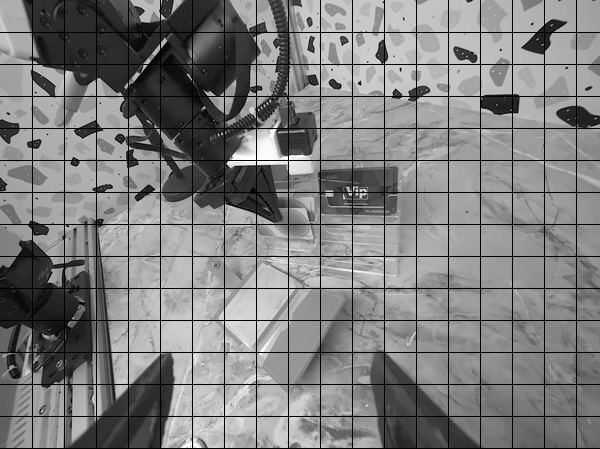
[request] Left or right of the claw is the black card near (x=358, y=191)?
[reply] Right
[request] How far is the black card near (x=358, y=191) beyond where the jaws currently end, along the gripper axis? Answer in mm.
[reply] 236 mm
